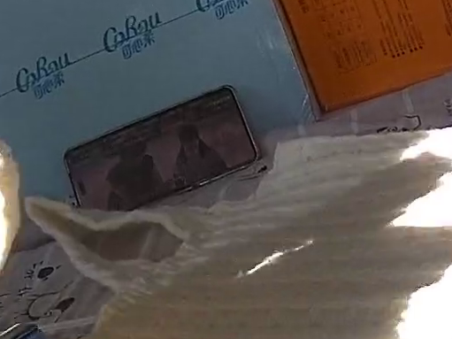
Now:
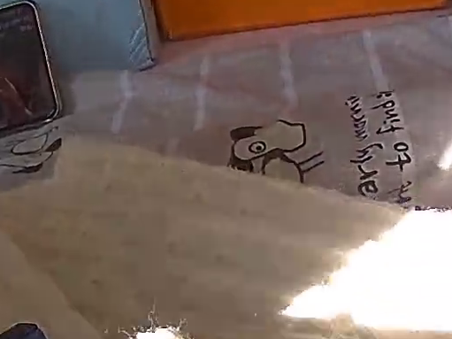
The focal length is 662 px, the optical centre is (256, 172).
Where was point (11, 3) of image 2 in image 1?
[216, 88]
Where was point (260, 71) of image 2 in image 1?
[389, 108]
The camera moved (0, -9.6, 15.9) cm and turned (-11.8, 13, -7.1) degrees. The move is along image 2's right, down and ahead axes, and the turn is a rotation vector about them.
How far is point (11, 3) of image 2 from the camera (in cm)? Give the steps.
Same point in image 1: (216, 88)
Lens distortion: too large to triangulate
Estimated depth ≈ 35.4 cm
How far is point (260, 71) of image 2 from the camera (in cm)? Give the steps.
Same point in image 1: (389, 108)
Lens distortion: small
Corrected for the turn = (389, 108) rotated by (11.8, -13, 7.1) degrees = (255, -24)
Disparity in y = -24 - 71 = -95 px
Pixels from centre = -24 - 172 = -196 px
Depth = (focal length * move down - pixels from centre * move ahead) / disparity = (662 * (-9.6) - (-196) * 15.9) / (-95) = (-6355.2 - (-3116.4)) / (-95) = -3238.8 / (-95) = 34.1 cm
